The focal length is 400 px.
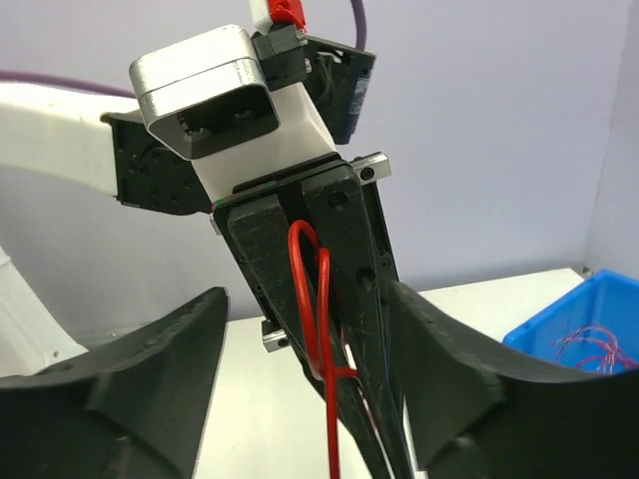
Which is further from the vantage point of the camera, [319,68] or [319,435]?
[319,435]

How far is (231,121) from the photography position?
0.476 feet

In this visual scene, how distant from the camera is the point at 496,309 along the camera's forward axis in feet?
2.094

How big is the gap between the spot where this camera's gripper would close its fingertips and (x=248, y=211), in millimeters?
39

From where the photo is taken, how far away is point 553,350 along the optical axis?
1.597 ft

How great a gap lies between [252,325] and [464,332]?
2.021ft

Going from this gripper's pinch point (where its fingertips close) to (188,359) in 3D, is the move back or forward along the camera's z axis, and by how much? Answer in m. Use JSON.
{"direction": "back", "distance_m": 0.045}

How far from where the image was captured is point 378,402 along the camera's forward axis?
0.147 metres

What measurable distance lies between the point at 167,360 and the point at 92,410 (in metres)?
0.029

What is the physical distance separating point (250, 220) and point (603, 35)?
0.664m

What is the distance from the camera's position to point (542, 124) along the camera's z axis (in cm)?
61.3

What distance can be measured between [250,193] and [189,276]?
22.15 inches

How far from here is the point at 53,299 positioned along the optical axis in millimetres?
681

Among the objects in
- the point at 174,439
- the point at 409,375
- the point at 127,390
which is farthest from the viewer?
the point at 409,375

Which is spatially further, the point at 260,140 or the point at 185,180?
the point at 185,180

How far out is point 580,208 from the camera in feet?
2.243

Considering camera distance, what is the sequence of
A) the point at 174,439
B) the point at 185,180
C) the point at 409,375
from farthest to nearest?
the point at 185,180, the point at 409,375, the point at 174,439

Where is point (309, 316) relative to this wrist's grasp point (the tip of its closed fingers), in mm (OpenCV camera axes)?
(1, 8, -6)

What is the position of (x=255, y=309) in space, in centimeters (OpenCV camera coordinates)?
(-12.1, 12.3, 72.1)

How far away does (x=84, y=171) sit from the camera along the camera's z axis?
249 mm

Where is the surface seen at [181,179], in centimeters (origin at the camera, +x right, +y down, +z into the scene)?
(-8.4, -3.8, 23.6)

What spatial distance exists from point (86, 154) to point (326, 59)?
15.9cm

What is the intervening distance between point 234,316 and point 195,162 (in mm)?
598

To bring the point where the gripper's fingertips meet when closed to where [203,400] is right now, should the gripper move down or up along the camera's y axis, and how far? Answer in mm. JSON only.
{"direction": "down", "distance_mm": 28}

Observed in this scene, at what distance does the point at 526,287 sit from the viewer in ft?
2.232

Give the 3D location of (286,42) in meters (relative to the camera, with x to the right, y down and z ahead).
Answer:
(-0.011, -0.064, 0.126)

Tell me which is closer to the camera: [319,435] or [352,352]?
[352,352]
